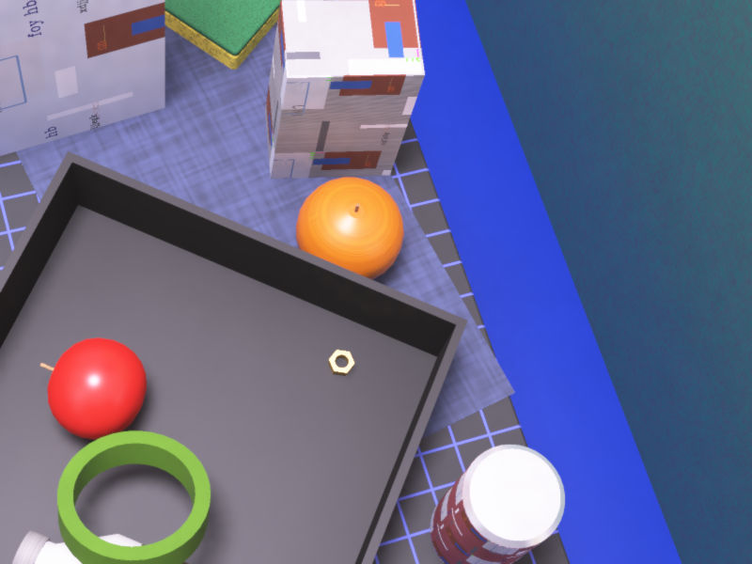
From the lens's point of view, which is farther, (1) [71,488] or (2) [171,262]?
(2) [171,262]

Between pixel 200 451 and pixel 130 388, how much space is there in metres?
0.080

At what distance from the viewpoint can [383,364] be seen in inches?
39.58

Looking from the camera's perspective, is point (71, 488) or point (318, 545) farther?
point (318, 545)

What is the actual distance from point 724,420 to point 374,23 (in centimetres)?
70.0

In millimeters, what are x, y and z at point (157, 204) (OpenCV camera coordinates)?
(-152, -54, 959)

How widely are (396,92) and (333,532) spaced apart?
30.6 cm

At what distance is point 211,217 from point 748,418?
67.7cm

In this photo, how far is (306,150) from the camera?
101.0 cm

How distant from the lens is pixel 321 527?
0.956 metres

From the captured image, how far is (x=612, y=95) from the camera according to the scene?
1503 mm

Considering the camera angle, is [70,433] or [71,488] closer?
[71,488]

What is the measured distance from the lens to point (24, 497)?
934 mm

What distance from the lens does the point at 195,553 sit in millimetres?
937

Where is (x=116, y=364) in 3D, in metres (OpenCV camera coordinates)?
(-0.172, 0.054, 0.910)

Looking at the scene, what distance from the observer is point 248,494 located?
0.957 meters

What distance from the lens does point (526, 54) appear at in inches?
67.22
